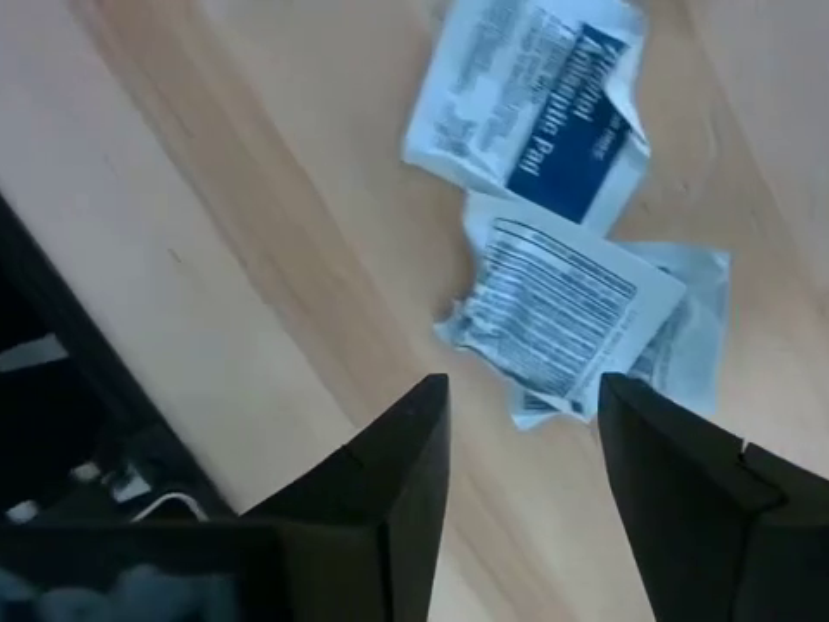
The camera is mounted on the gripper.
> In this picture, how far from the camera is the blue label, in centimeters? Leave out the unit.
11.3
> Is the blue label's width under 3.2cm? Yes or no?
yes
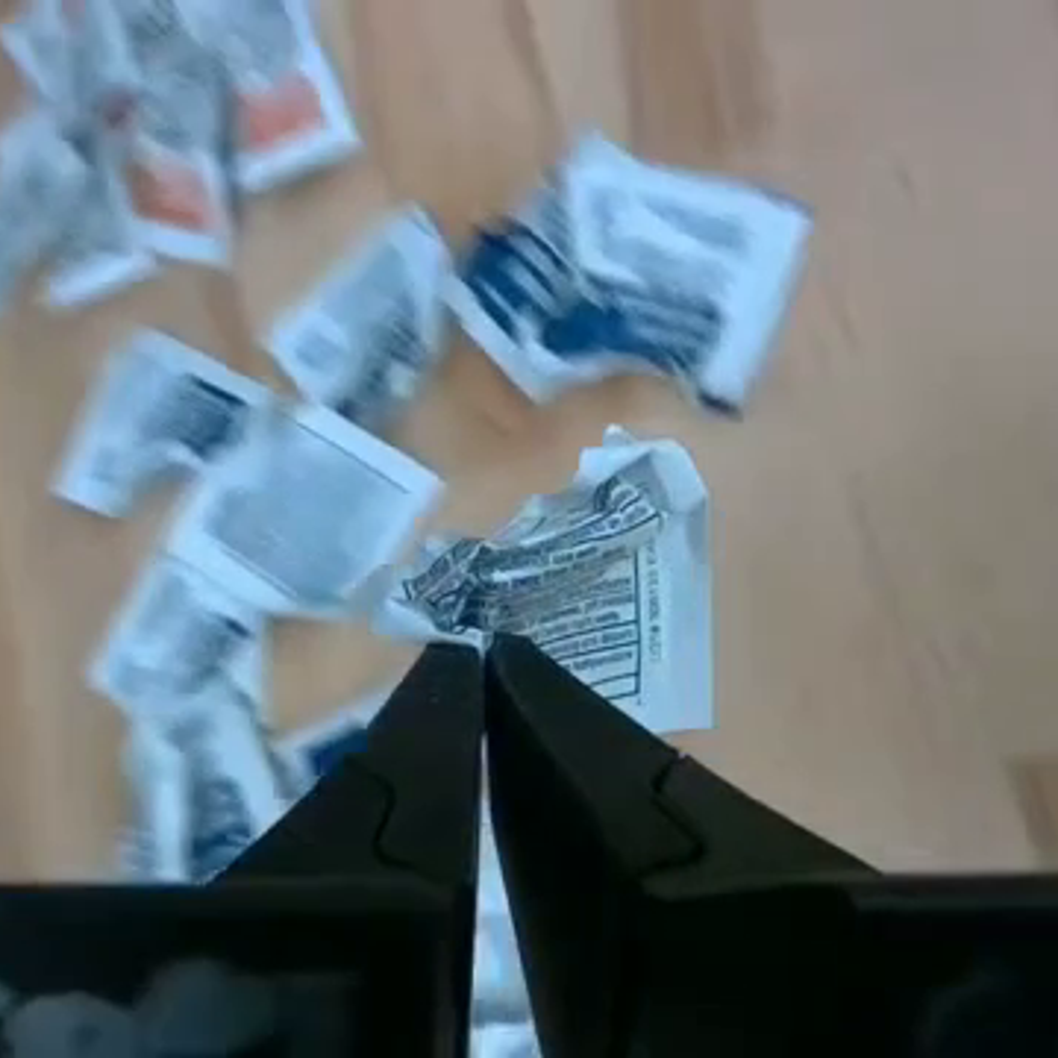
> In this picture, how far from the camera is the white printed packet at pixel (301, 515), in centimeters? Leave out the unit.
22.1
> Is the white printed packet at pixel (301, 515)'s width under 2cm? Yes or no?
no
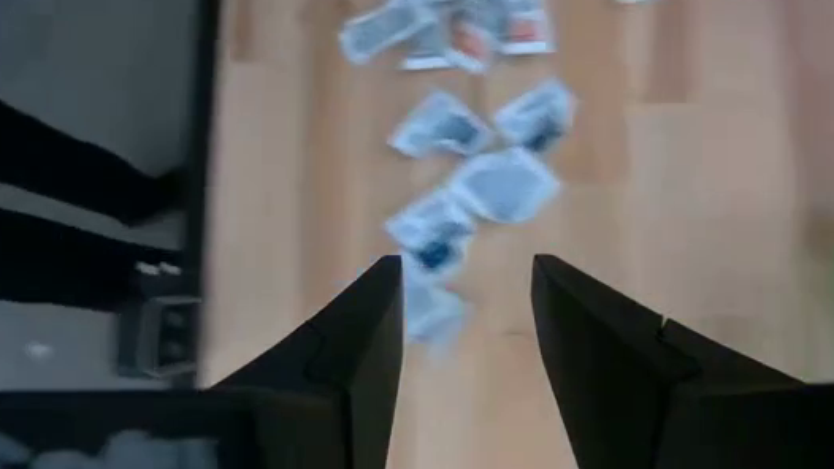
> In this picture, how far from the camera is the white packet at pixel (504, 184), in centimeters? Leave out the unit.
31.9
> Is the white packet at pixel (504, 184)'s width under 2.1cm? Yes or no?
no
